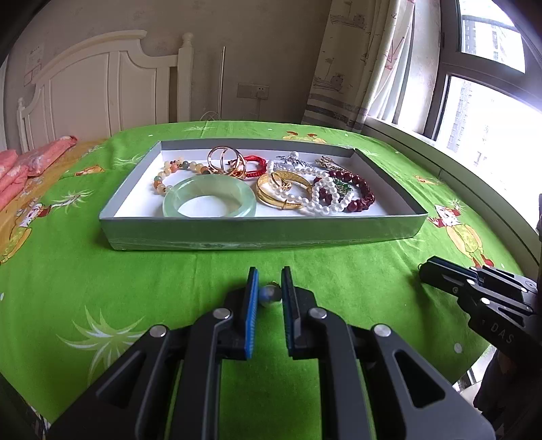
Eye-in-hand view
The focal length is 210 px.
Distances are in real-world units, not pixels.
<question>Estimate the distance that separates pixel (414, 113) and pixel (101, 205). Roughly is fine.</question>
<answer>1118mm</answer>
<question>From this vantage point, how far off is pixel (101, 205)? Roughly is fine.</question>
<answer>172mm</answer>
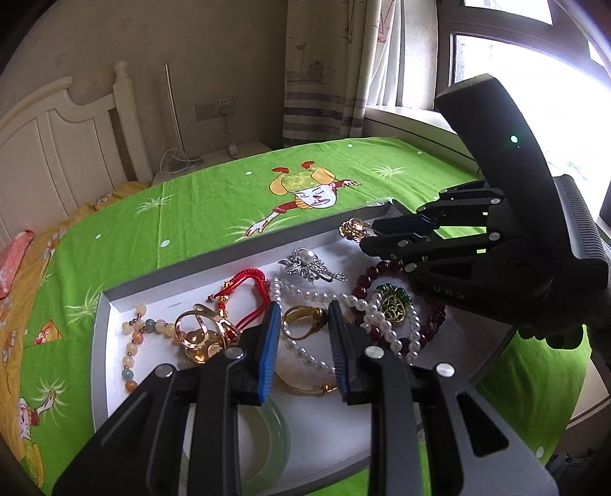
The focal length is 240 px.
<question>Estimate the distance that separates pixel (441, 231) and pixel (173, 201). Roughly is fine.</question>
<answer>365mm</answer>
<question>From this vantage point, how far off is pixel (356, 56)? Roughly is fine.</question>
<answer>466mm</answer>
